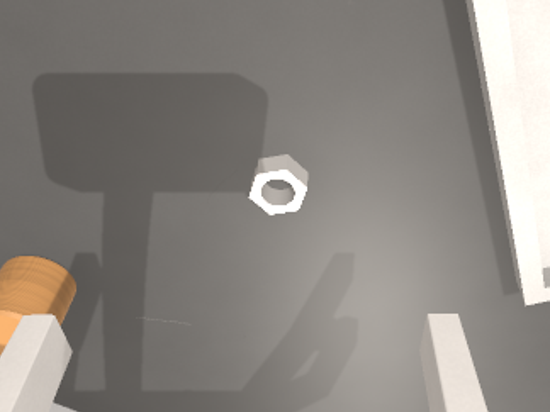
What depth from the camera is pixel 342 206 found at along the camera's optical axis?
0.183m

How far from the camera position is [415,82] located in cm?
15.3

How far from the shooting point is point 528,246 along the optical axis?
0.173 m

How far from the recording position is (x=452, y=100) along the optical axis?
0.511ft

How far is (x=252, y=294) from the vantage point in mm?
214

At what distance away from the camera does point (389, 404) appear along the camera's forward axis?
25.8cm

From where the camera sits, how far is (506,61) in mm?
135

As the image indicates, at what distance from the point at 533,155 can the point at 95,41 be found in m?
0.129

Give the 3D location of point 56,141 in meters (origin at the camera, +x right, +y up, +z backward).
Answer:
(-0.066, 0.019, -0.175)

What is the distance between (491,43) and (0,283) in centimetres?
17.2

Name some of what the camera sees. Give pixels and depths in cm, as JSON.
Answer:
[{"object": "cylinder", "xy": [19, 297], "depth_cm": 19.2}, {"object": "nut", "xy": [274, 195], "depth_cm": 17.8}]

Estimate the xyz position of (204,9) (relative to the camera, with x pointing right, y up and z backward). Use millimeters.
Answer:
(-18, 51, -145)

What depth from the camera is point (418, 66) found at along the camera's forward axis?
0.150 meters
